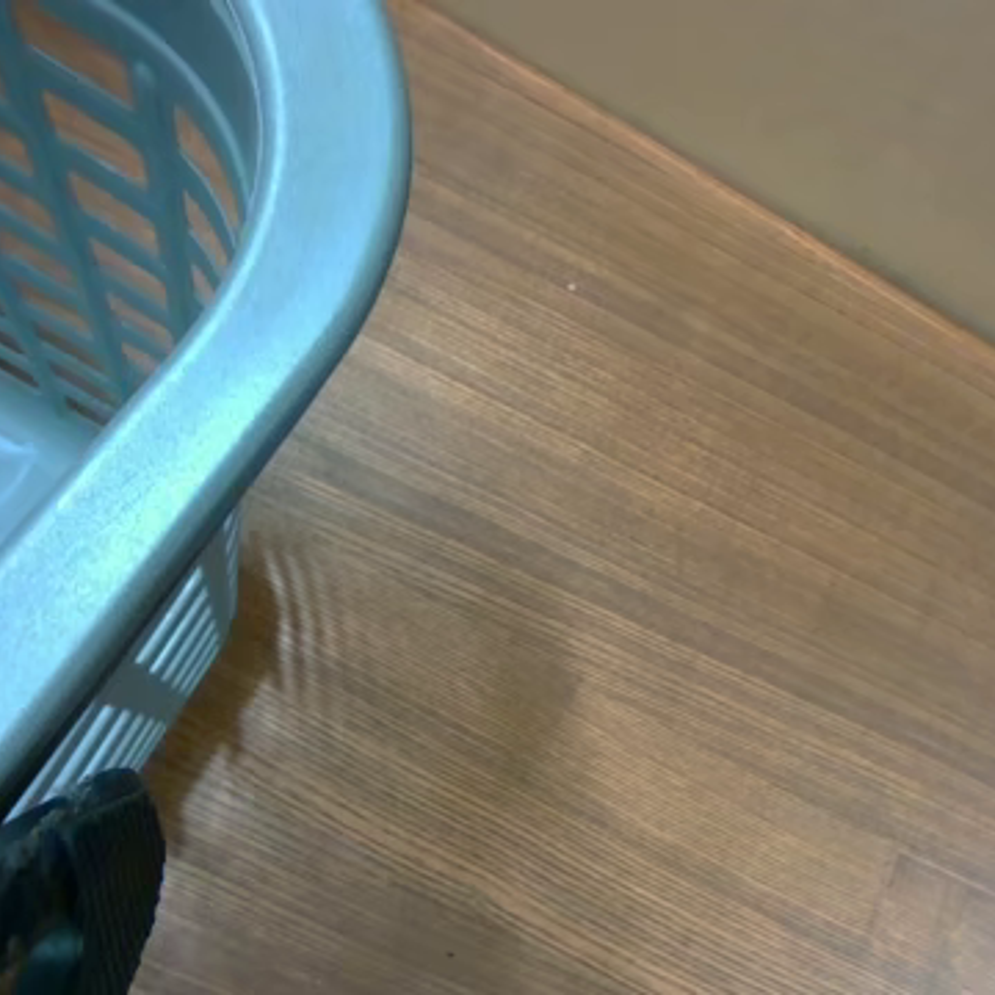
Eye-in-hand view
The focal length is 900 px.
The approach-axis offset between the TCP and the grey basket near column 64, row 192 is 14.6 centimeters.
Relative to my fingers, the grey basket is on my left.
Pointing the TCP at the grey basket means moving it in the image up.
